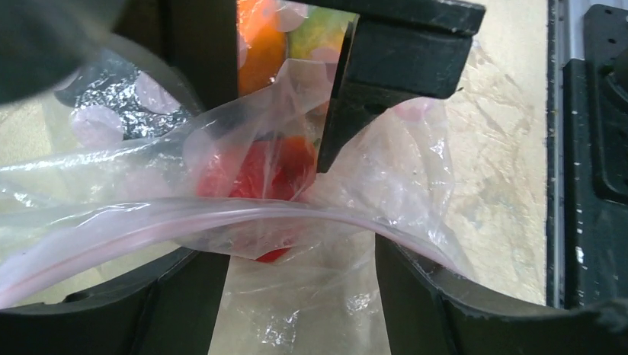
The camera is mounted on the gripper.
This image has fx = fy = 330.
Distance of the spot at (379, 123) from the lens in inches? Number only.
9.0
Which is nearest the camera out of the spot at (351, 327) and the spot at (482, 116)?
spot at (351, 327)
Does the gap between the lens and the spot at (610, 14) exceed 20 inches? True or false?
false
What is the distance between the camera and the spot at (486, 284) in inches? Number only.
7.3
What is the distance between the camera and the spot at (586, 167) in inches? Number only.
8.7
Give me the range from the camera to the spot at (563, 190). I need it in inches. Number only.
8.5
